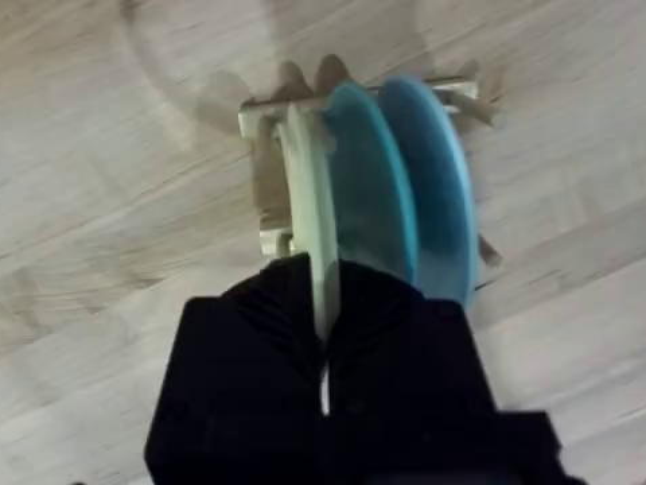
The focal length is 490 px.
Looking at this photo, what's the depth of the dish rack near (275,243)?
Approximately 11.1 inches.
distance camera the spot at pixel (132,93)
Approximately 10.0 inches.
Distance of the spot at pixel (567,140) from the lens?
Approximately 11.4 inches.
